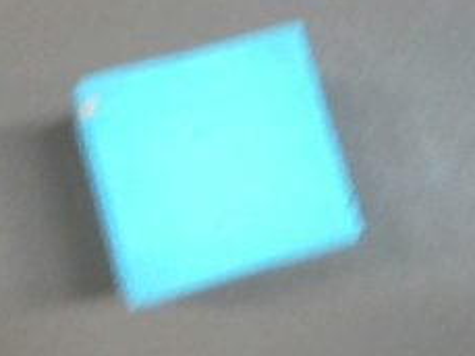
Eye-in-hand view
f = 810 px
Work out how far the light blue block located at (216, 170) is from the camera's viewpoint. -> 20.7cm.
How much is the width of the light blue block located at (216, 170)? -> 6.4cm.
